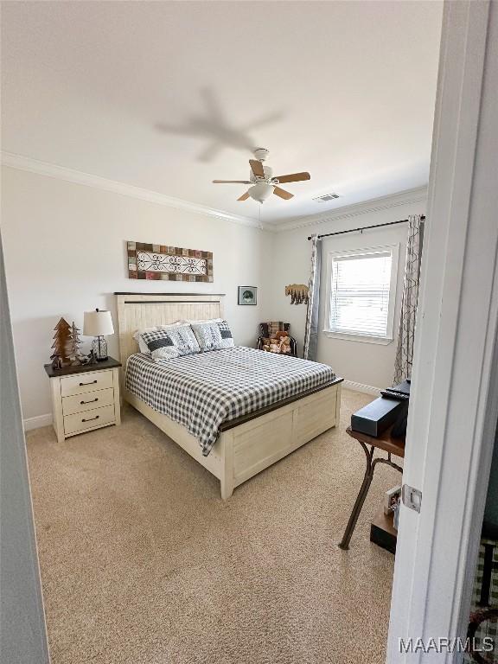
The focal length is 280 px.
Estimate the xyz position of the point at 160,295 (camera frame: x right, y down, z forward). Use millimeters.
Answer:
(-1165, -483, 3650)

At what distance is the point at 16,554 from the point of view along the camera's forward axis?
480mm

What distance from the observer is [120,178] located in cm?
304

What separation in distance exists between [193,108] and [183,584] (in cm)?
280

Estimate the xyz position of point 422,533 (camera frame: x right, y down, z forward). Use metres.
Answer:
(0.38, 0.44, 0.61)

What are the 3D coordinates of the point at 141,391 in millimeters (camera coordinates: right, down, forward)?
(-1110, 611, 2863)

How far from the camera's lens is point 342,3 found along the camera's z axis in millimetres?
1211

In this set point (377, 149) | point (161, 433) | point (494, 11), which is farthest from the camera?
point (161, 433)

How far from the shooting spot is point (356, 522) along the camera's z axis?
1.74 metres

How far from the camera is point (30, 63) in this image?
1.53 m

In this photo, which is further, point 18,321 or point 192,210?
point 192,210

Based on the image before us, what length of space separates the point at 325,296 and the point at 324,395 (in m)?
2.08

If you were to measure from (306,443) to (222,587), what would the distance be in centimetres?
147

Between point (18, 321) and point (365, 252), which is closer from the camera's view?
point (18, 321)

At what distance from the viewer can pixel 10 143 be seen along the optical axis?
2338 millimetres

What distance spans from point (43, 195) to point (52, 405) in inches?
82.3

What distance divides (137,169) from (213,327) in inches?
76.2

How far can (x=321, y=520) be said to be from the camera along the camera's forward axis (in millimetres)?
1774

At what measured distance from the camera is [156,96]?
177 cm

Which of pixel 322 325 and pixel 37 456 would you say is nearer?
pixel 37 456

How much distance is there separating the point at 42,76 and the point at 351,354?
4159mm

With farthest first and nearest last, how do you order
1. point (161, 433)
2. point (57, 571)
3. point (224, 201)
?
point (224, 201), point (161, 433), point (57, 571)

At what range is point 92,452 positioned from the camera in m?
2.49
